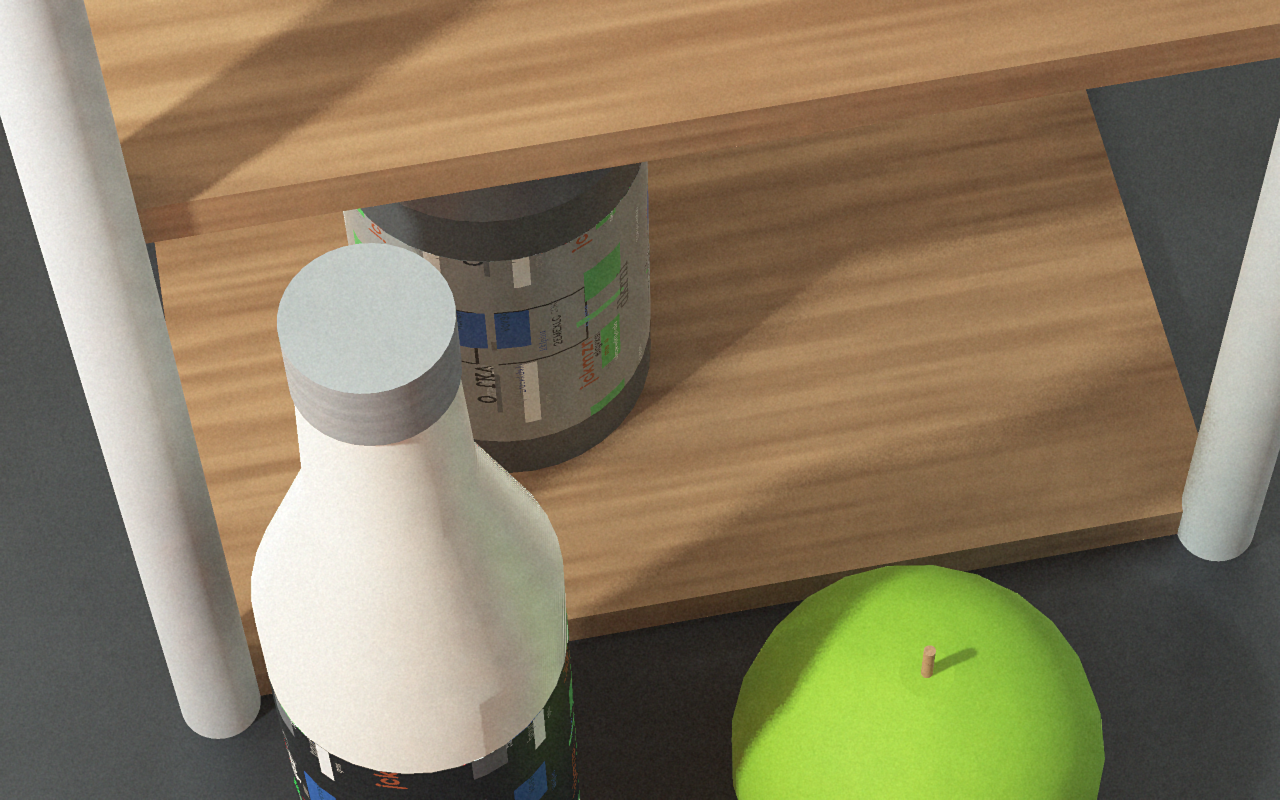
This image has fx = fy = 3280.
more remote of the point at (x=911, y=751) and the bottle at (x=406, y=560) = the point at (x=911, y=751)
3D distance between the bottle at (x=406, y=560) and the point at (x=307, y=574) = 2.2 cm
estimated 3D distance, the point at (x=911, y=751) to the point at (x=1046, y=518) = 11.5 cm
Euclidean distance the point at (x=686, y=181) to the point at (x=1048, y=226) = 9.2 cm
